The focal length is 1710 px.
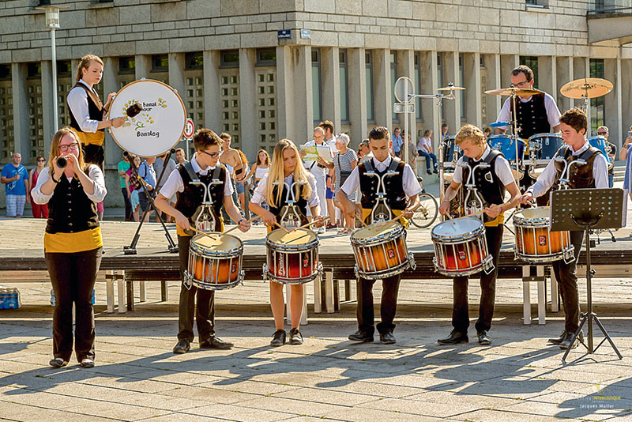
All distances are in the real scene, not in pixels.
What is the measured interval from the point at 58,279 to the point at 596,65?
48.0 m

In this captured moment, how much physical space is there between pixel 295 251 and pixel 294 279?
26cm

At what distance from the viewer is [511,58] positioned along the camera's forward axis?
54.0 m

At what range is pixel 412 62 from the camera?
48385 mm

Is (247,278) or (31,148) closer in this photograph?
(247,278)

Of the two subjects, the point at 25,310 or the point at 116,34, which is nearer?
the point at 25,310

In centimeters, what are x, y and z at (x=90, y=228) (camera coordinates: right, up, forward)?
(-186, -15, 1413)

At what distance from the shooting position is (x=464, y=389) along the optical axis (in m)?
12.2

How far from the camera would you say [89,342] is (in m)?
14.2

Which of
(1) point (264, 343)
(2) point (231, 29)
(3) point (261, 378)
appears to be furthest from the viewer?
(2) point (231, 29)

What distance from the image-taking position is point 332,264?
17242mm

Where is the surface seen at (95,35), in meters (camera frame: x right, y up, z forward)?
(-6.09, 4.83, 47.17)

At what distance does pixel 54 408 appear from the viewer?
11.7 meters

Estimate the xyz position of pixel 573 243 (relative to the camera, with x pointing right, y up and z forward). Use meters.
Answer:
(2.22, -0.28, 14.74)

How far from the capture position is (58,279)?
1403 cm

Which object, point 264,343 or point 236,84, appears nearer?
point 264,343

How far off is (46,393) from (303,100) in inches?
1265

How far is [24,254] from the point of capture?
60.5 feet

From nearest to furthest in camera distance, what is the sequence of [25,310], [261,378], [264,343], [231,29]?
[261,378] < [264,343] < [25,310] < [231,29]

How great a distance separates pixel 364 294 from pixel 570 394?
3802 mm

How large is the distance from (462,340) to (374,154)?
5.94ft

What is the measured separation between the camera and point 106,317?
18162mm

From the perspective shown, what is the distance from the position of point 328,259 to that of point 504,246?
3.52m
